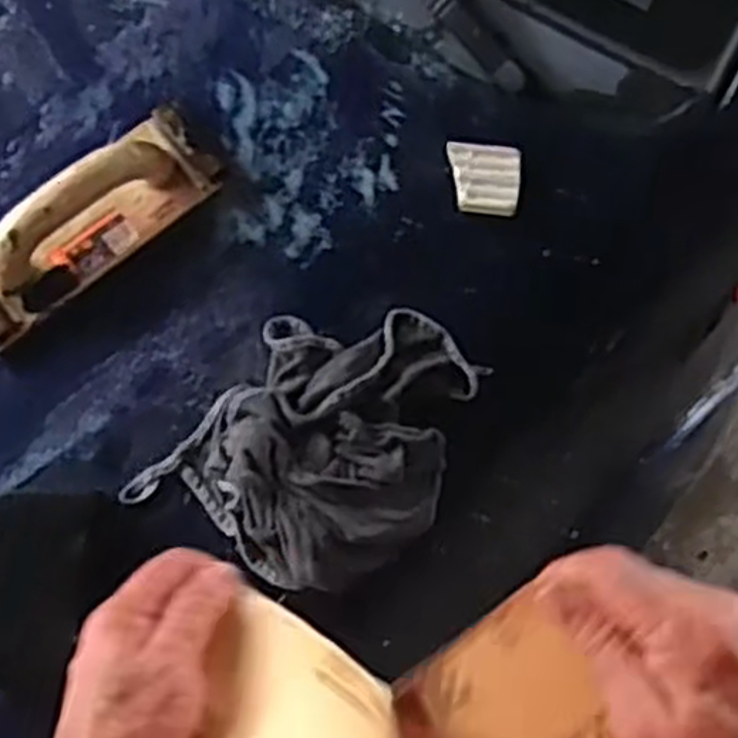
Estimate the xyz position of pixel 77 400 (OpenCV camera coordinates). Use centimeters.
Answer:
(-21.7, 2.3, 77.8)

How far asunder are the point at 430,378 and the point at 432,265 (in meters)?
0.09

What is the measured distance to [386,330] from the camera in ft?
2.52

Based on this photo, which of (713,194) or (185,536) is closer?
(185,536)

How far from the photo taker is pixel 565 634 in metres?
0.43

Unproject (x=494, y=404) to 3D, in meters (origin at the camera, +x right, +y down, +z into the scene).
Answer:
(0.097, 0.027, 0.785)

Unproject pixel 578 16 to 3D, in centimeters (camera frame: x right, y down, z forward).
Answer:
(17.9, -30.2, 86.0)

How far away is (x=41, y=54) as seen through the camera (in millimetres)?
870

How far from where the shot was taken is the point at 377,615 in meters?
0.75

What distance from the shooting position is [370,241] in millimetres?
796

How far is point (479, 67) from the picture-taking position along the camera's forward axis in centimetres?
88.1

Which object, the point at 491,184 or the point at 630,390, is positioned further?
the point at 630,390

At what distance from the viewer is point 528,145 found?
2.648ft

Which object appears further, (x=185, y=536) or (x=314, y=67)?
(x=314, y=67)

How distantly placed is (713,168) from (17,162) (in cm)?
57.2

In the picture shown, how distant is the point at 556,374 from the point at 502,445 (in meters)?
0.07

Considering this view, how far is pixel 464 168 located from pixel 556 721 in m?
0.47

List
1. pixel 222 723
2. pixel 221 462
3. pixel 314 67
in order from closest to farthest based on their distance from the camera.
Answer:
pixel 222 723, pixel 221 462, pixel 314 67

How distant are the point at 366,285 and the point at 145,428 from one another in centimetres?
19.6

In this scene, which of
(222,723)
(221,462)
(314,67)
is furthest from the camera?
(314,67)

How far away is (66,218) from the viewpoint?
754 millimetres

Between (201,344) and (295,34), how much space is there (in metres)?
0.28

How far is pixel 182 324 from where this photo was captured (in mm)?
789
